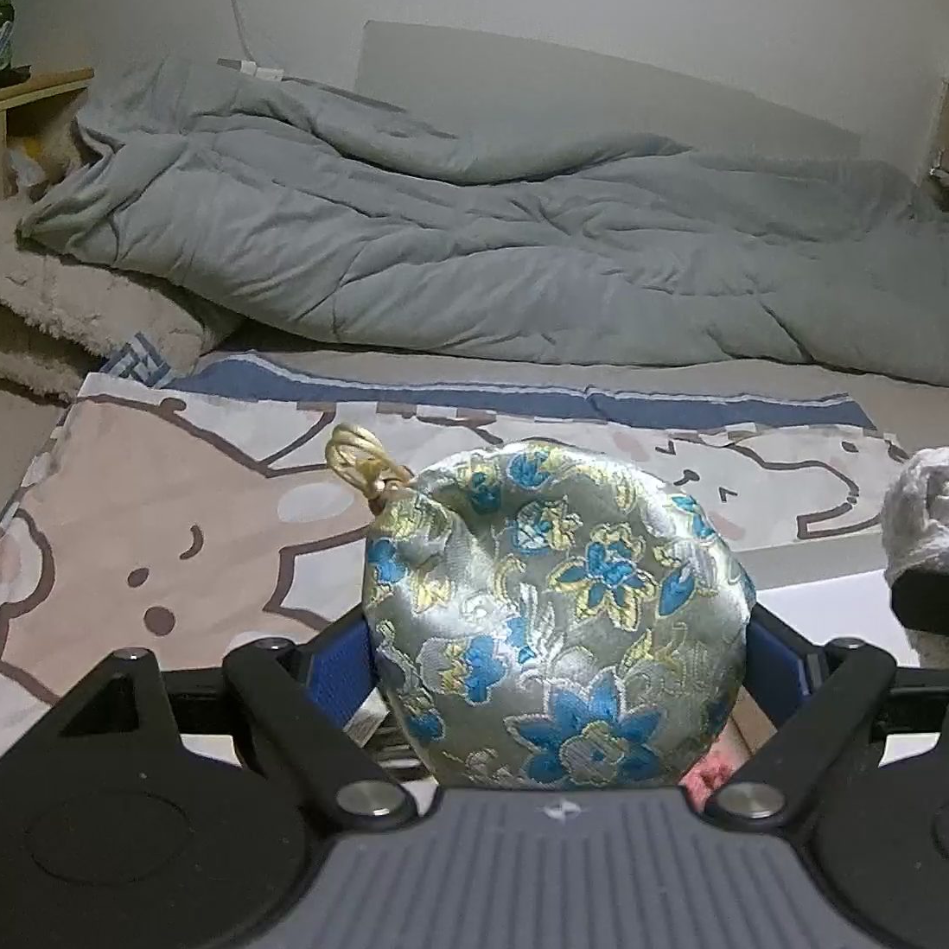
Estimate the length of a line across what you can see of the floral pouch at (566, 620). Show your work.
True size ≈ 7.7 cm
Endpoints: (361, 602), (746, 636)
Apparent size = √((746 − 361)² + (636 − 602)²) = 386 px
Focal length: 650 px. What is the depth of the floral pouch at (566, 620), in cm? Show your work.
Depth = focal length × true size / apparent size = 650 × 7.7 / 386 = 13.0 cm
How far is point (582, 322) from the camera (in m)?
0.85
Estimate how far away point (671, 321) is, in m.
0.89
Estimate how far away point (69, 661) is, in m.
0.33
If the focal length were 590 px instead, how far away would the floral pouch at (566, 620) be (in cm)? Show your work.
Depth = focal length × true size / apparent size = 590 × 7.7 / 386 = 11.8 cm
